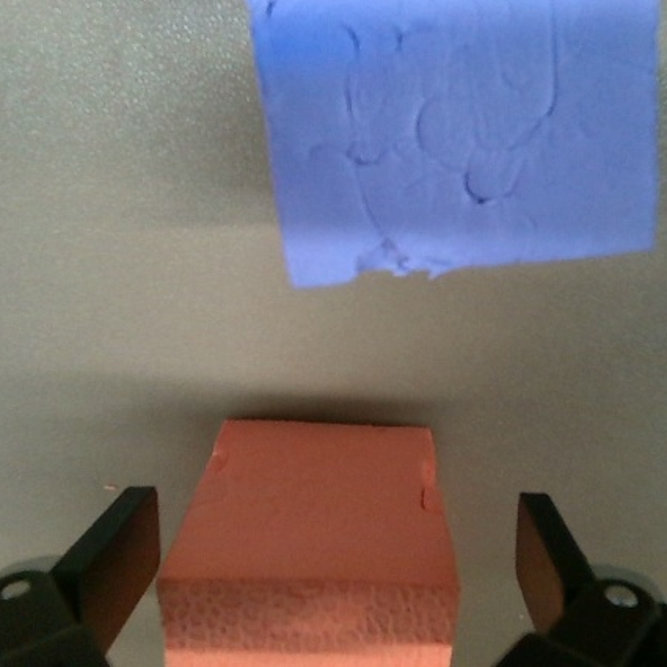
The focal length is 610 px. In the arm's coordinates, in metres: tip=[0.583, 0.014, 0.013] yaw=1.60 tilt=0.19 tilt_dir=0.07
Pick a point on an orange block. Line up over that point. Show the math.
Orange block: at (316, 528)
Going straight down, the gripper lands at: (338, 526)
Gap right in the image ≈ -0.002 m
Gap up in the image ≈ 0.019 m
Image right, in the arm's axes = (cos(yaw), sin(yaw)) = (cos(1.60), sin(1.60)) = (-0.029, 1.000)
Image up, in the arm's axes = (-sin(yaw), cos(yaw)) = (-1.000, -0.029)
Move = gap right · image right + gap up · image up = -0.002 · (-0.029, 1.000) + 0.019 · (-1.000, -0.029) = (-0.019, -0.003) m
Target = tip + move = (0.583, 0.014) + (-0.019, -0.003) = (0.564, 0.011) m
Length of the move = √((-0.019)² + (-0.003)²) = 0.019 m
Lined up before moving (within 0.02 m)? 0.019 < 0.02, so yes
